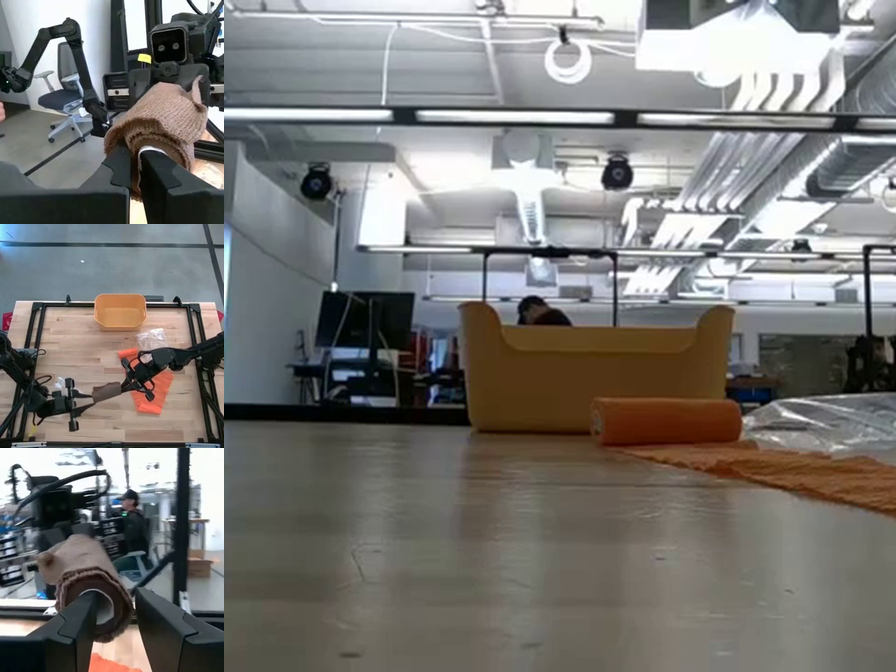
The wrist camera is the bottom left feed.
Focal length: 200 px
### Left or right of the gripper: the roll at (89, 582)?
Left.

